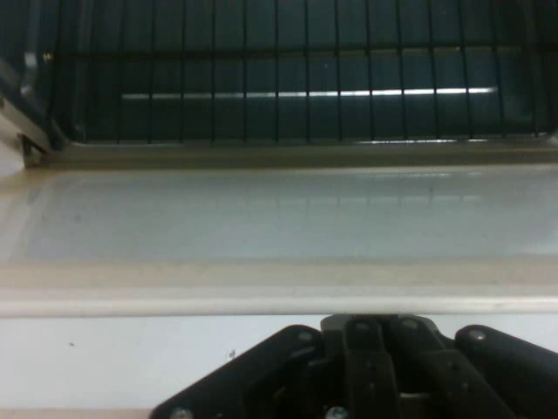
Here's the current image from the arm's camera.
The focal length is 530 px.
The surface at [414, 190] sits 40.5cm from the camera.
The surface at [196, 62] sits 41.8cm from the camera.
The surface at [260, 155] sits 39.8cm from the camera.
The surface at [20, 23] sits 34.2cm from the camera.
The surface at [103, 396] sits 38.7cm from the camera.
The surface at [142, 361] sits 39.1cm from the camera.
